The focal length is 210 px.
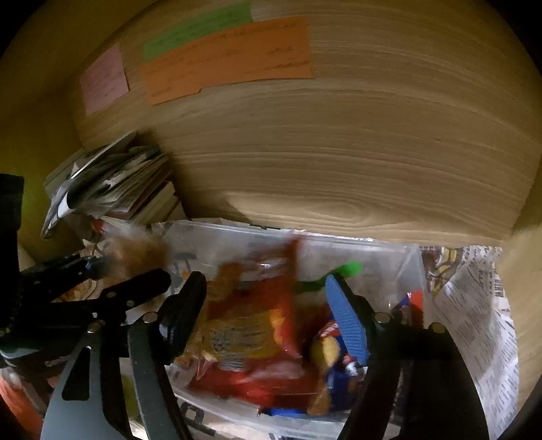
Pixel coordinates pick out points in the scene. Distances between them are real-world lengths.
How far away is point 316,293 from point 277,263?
4.4 cm

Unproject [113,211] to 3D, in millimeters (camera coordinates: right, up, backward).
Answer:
(-188, 17, -212)

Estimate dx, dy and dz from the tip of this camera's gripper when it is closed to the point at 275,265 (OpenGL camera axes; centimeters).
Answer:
(0.8, 0.2, -4.5)

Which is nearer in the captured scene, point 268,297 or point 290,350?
point 290,350

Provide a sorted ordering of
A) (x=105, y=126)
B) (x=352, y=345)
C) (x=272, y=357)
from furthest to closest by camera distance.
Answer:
1. (x=105, y=126)
2. (x=272, y=357)
3. (x=352, y=345)

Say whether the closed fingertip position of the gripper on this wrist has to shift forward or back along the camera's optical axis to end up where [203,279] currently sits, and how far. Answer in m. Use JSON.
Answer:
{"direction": "back", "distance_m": 0.020}

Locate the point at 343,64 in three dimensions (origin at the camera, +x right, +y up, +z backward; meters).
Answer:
(0.068, 0.137, -0.131)

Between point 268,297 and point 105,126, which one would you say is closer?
point 268,297

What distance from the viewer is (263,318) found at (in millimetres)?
137

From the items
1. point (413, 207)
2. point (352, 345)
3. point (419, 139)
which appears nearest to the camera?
point (352, 345)

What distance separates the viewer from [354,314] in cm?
7.6

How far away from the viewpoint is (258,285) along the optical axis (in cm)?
16.0

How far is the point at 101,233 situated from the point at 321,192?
0.338 meters

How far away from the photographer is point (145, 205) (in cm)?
23.4

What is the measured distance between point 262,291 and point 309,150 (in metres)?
0.144

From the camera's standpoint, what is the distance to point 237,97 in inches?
7.22

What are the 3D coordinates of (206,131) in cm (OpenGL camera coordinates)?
(-6.8, 11.0, -22.2)

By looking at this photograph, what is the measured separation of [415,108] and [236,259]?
0.220 meters

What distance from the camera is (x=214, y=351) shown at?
128 mm

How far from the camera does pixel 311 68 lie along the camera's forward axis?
0.143 m

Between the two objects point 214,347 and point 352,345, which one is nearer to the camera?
point 352,345

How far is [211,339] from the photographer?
0.442 feet

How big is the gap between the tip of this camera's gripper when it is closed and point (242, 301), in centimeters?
3.7

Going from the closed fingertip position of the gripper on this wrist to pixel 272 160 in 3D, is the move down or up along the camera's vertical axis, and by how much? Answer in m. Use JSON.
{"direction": "up", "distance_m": 0.108}

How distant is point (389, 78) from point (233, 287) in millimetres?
225

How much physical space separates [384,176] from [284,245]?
12.9 cm

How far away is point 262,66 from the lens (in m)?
0.154
